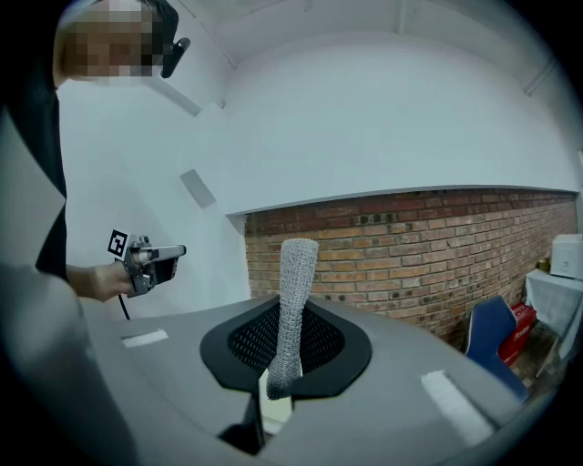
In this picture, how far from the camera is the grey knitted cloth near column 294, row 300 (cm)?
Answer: Around 8.2 cm.
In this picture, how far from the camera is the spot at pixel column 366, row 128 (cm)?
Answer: Around 52.9 cm.
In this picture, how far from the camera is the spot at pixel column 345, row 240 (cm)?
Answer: Around 69.3 cm.
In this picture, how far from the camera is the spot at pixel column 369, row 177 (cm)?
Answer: Around 52.8 cm.
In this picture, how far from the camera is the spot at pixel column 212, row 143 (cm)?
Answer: Around 71.1 cm.
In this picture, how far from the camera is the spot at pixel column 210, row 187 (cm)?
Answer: Around 68.4 cm.
